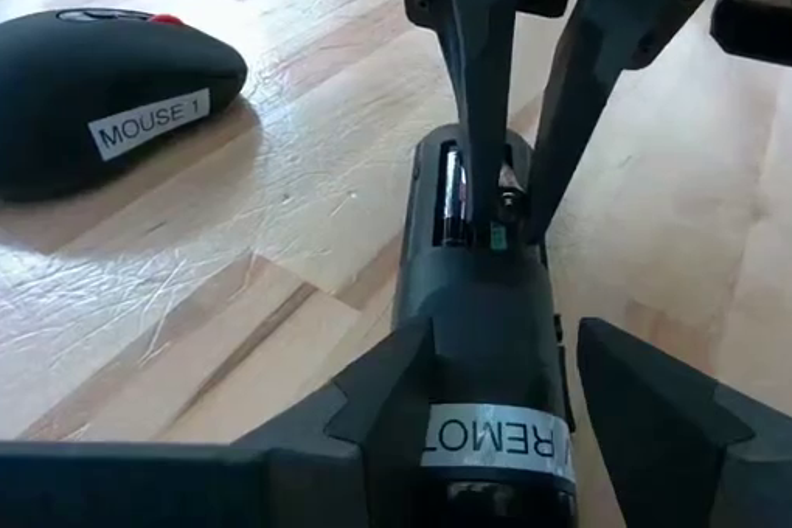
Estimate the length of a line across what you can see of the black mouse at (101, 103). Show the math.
Real span ~ 5.8 cm
Edge pixels: (101, 8), (101, 179)
Span in pixels = 179 - 8 = 171 px
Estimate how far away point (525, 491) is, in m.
0.096
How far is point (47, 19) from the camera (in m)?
0.158
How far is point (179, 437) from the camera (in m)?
0.115
